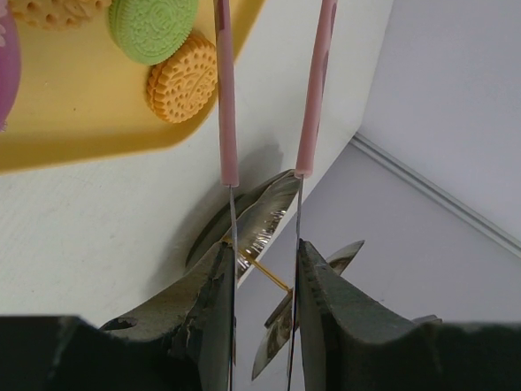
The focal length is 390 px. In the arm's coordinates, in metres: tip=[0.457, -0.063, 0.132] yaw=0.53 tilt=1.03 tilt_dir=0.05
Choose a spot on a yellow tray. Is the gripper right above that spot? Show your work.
Yellow tray: pixel (80, 119)
Going straight down, the gripper lands at: (72, 114)
Gap right in the image ≈ 0.001 m
Gap up in the image ≈ -0.005 m
Image right, in the arm's axes = (cos(yaw), sin(yaw)) = (cos(0.53), sin(0.53)) = (0.863, 0.506)
Image up, in the arm's axes = (-sin(yaw), cos(yaw)) = (-0.506, 0.863)
Move = gap right * image right + gap up * image up = 0.001 * (0.863, 0.506) + (-0.005) * (-0.506, 0.863) = (0.003, -0.004) m
Goal = tip + move = (0.457, -0.063) + (0.003, -0.004) = (0.460, -0.067) m
Length of the move = sqrt(0.003^2 + (-0.004)^2) = 0.005 m
Lined up (within 0.02 m)? 0.005 < 0.02, so yes
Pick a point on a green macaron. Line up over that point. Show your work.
Green macaron: pixel (153, 9)
Going straight down, the gripper lands at: (72, 114)
Gap right in the image ≈ 0.052 m
Gap up in the image ≈ 0.022 m
Image right, in the arm's axes = (cos(yaw), sin(yaw)) = (cos(0.53), sin(0.53)) = (0.863, 0.506)
Image up, in the arm's axes = (-sin(yaw), cos(yaw)) = (-0.506, 0.863)
Move = gap right * image right + gap up * image up = 0.052 * (0.863, 0.506) + 0.022 * (-0.506, 0.863) = (0.034, 0.045) m
Goal = tip + move = (0.457, -0.063) + (0.034, 0.045) = (0.491, -0.018) m
Length of the move = sqrt(0.034^2 + 0.045^2) = 0.056 m
Lined up to begin with (within 0.02 m)? 0.056 >= 0.02, so no
